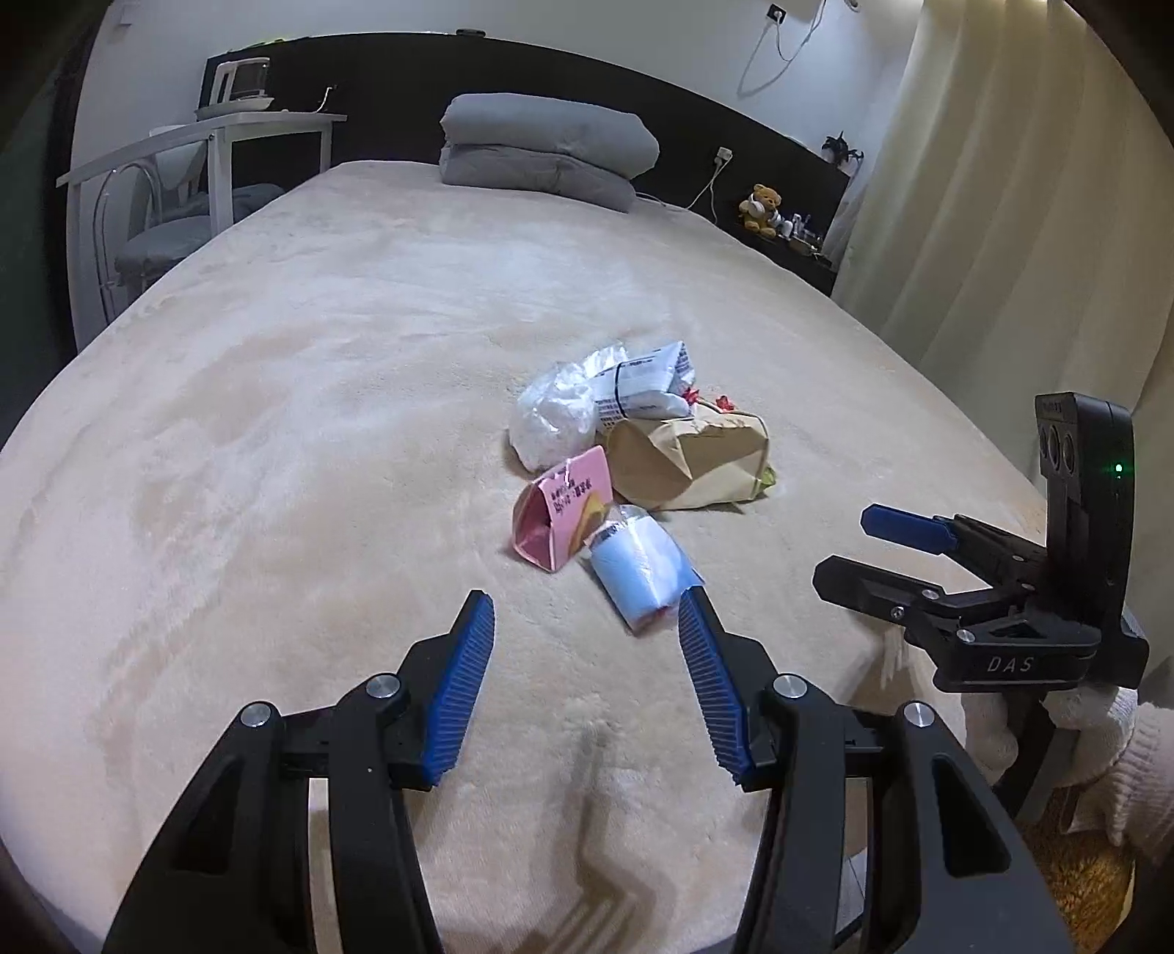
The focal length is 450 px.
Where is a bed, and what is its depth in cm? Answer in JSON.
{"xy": [294, 412], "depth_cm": 22.7}
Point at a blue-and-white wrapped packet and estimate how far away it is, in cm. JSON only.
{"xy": [640, 569], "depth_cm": 19.4}
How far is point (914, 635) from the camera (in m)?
0.122
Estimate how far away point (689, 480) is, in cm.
23.9
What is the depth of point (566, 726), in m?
0.157
